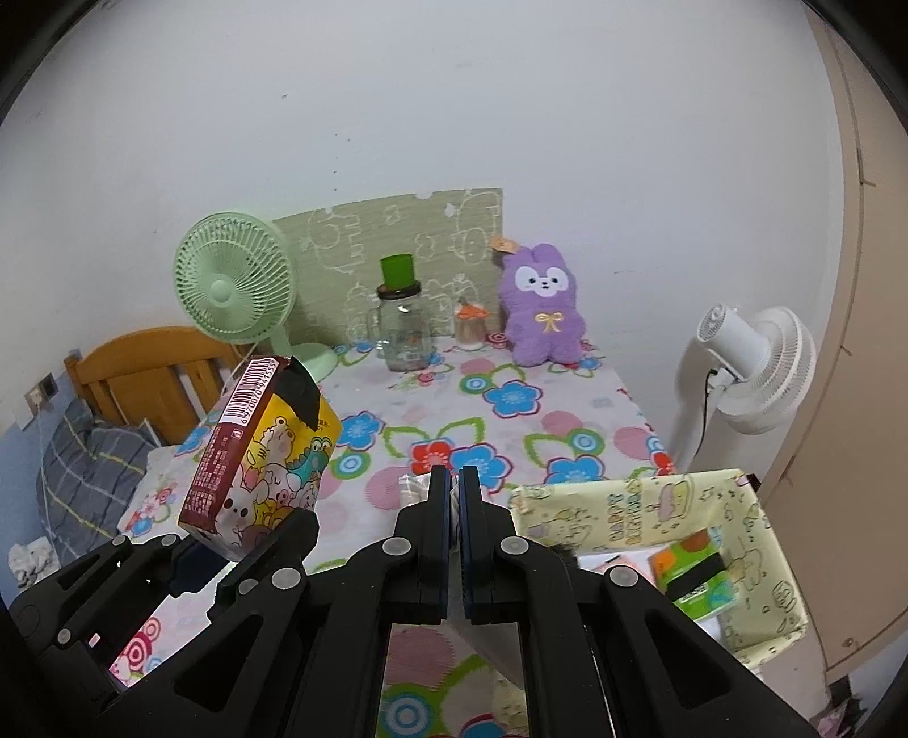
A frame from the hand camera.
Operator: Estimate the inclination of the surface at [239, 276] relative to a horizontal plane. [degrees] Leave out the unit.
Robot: 88
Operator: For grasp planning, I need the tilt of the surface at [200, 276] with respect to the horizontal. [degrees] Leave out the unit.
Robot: 84
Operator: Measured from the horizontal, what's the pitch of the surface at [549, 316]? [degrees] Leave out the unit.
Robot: 54
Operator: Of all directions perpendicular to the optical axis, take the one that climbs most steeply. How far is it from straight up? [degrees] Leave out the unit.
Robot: 29
